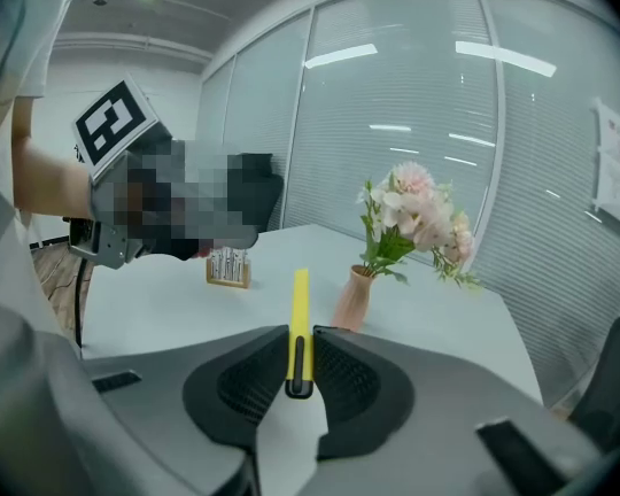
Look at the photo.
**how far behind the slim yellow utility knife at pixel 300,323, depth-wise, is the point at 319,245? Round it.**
0.61 meters

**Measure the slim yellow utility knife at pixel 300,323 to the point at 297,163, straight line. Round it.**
1.13 meters

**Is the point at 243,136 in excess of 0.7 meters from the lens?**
Yes

